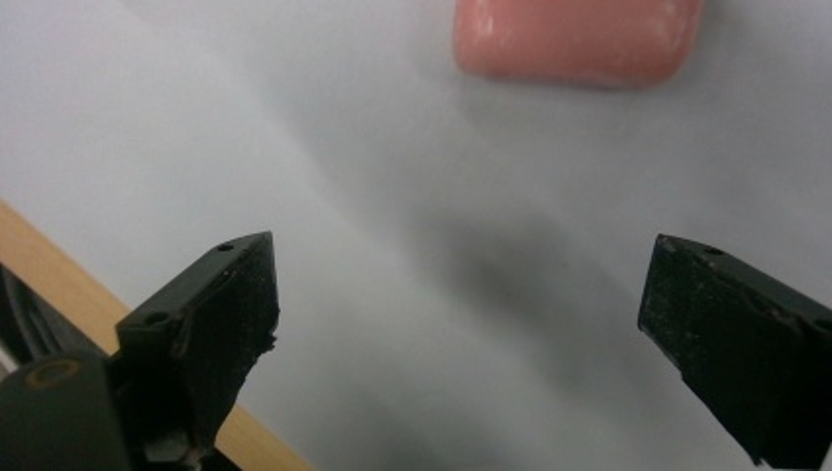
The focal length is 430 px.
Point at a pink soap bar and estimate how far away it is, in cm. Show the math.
Location: (611, 44)
Edges: (456, 43), (691, 43)
Size in pixels = 691 - 456 = 235 px
Actual size ≈ 5.2 cm
Distance = focal length × actual size / size in pixels = 430 × 5.2 / 235 = 9.5 cm
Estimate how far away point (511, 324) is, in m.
0.146
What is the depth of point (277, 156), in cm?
14.2
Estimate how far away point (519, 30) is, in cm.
9.5
